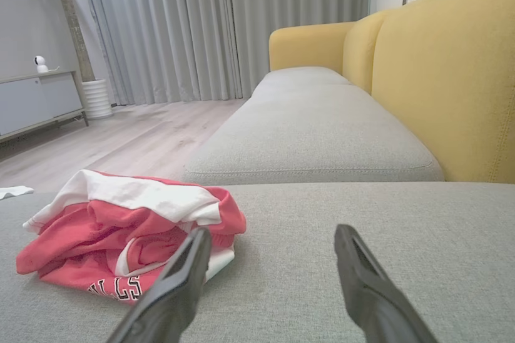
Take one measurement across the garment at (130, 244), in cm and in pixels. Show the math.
Actual span: about 9.9 cm
Opposite edges: (122, 300), (140, 176)
Apparent span = sqrt((140 - 122)^2 + (300 - 176)^2) = 125 px
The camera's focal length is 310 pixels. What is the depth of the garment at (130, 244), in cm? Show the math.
Distance = focal length * actual span / apparent span = 310 * 9.9 / 125 = 24.6 cm
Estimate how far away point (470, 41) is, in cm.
56.7
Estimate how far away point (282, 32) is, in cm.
265.6
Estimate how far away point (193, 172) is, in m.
0.651
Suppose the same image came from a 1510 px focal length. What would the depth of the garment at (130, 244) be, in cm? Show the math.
Distance = focal length * actual span / apparent span = 1510 * 9.9 / 125 = 119.6 cm
